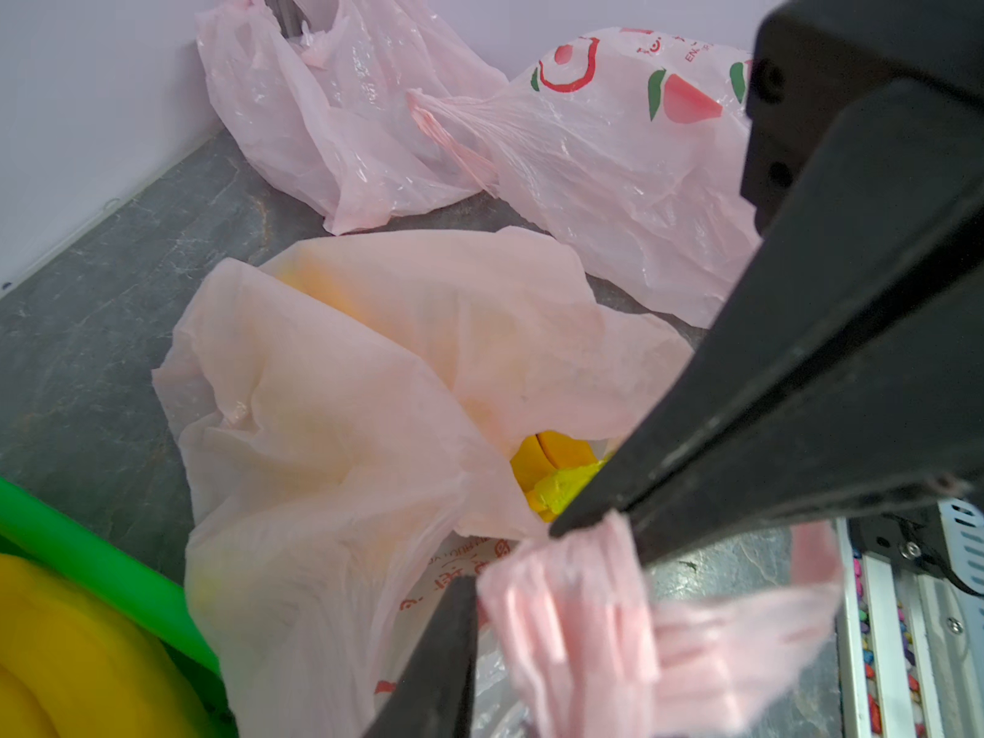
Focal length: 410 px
Would shoving the banana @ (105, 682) rightward bring it closer to the middle of the picture?

Yes

Rotate the picture 90 degrees anticlockwise: which edge, bottom or top, is the banana now closer to?

Bottom

